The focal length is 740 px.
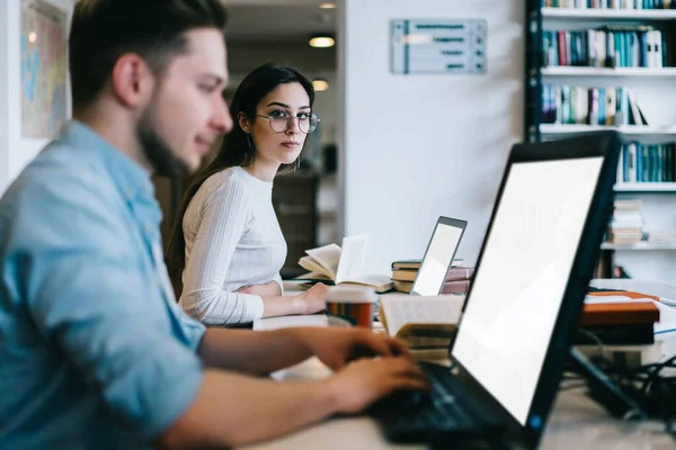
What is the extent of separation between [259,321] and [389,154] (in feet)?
10.1

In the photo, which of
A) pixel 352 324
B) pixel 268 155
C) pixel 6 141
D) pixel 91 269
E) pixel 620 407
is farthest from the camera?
pixel 6 141

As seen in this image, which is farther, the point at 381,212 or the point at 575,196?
the point at 381,212

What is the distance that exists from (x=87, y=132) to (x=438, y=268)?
124 cm

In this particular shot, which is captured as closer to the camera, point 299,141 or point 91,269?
point 91,269

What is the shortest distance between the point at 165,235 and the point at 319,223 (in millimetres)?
2148

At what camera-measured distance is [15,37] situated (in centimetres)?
423

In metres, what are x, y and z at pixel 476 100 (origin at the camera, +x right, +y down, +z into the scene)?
(0.90, -0.81, 4.81)

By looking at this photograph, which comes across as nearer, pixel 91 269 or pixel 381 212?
pixel 91 269

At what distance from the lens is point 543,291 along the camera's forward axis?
0.87 m

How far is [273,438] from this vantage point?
87cm

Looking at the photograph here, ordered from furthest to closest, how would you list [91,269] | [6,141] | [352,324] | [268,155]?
1. [6,141]
2. [268,155]
3. [352,324]
4. [91,269]

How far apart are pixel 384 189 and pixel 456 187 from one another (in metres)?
0.47

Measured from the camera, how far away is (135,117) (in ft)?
3.17

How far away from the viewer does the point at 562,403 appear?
3.49 feet

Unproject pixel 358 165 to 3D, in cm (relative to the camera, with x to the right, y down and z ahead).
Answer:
(14, -39, 480)

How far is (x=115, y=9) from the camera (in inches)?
38.4

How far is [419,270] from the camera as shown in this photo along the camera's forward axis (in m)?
2.16

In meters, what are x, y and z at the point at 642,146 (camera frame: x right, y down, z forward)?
(1.93, -0.50, 4.67)

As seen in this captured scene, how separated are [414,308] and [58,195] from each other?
0.89 m

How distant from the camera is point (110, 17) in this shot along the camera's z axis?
975 mm

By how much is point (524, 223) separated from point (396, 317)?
0.55 metres

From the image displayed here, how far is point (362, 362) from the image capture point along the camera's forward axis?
38.8 inches
